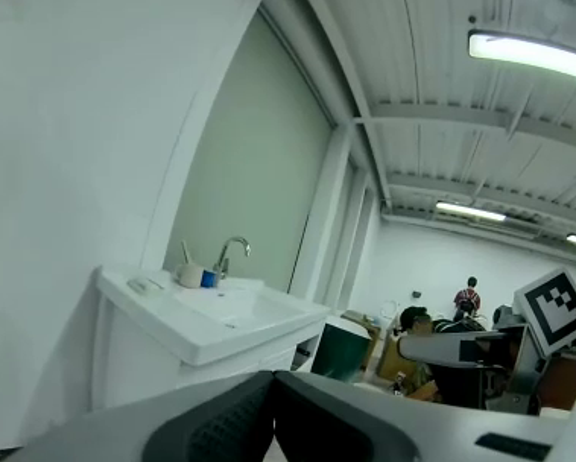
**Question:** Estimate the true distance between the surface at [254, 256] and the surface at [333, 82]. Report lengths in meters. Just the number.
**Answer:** 1.794

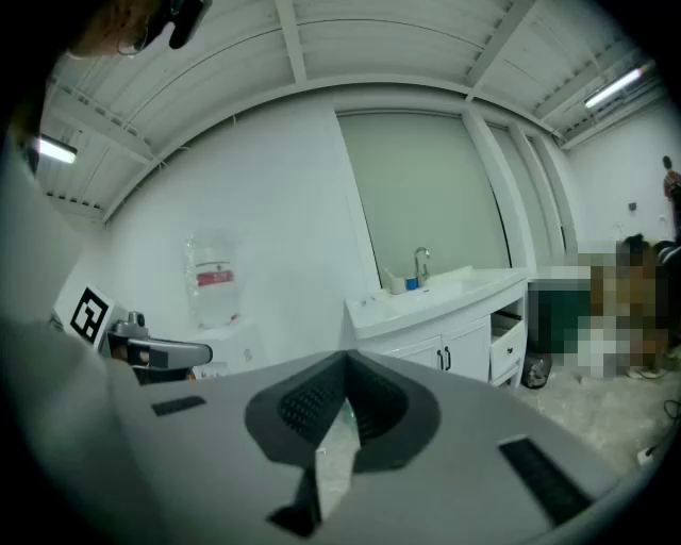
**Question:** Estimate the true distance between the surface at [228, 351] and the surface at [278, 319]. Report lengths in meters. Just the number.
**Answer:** 0.539

